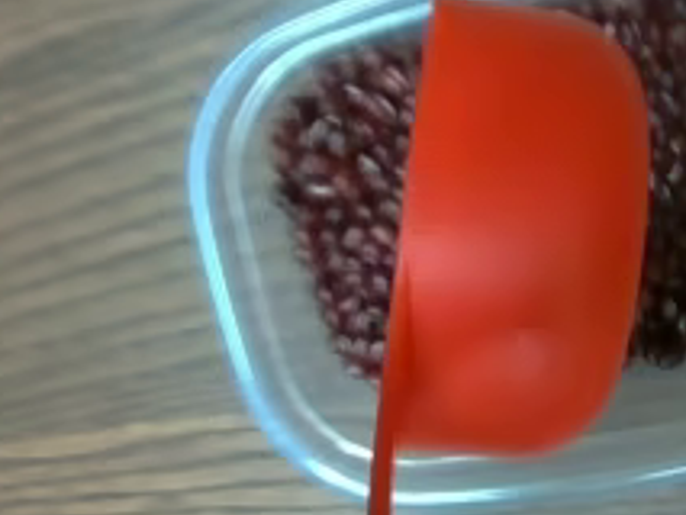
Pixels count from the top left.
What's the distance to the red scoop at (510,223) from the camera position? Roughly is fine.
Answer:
12cm.
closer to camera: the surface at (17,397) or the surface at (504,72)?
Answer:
The surface at (504,72).
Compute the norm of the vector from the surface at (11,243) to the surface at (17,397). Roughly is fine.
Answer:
5cm.
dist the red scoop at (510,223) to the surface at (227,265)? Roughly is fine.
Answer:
12cm.
